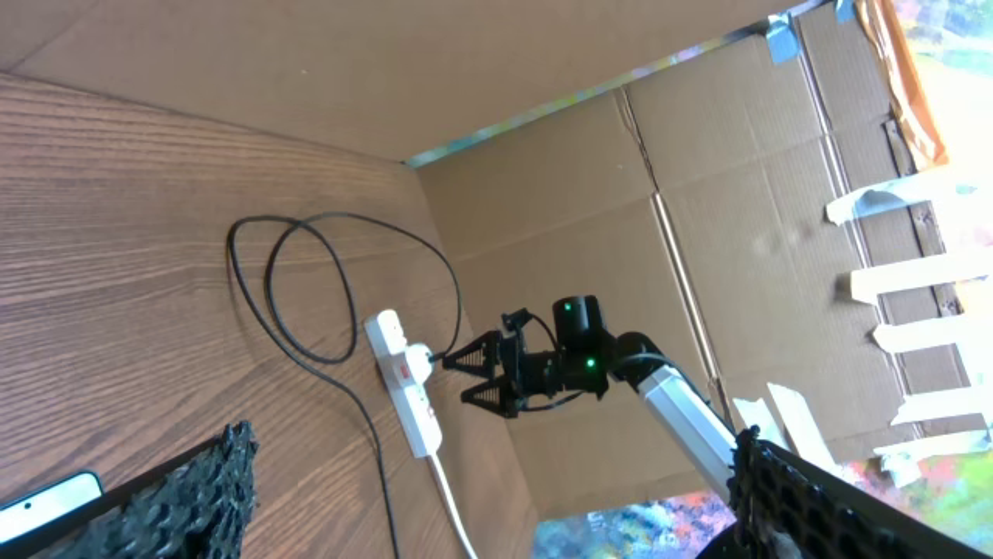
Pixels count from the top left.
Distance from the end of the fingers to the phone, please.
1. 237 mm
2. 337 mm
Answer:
2
